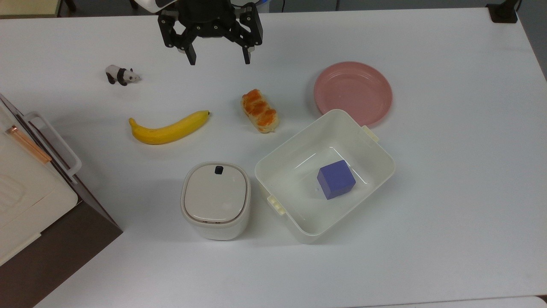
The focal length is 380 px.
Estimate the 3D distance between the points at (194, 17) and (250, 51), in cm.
12.1
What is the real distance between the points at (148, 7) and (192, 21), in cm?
8.4
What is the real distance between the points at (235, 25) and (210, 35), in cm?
4.1
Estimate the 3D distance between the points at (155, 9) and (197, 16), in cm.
7.2
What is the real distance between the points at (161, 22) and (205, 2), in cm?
9.7
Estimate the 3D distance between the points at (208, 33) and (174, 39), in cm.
6.2
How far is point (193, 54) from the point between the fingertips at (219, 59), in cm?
4.4
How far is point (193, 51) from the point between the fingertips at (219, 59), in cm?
4.4
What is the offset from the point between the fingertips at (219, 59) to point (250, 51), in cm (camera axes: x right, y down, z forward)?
5.3, -0.5, -3.1
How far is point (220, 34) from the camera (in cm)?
56.4
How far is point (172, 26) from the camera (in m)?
0.56
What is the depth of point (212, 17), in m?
0.51
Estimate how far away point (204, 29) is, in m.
0.56
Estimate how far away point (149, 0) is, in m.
0.43
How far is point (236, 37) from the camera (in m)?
0.57
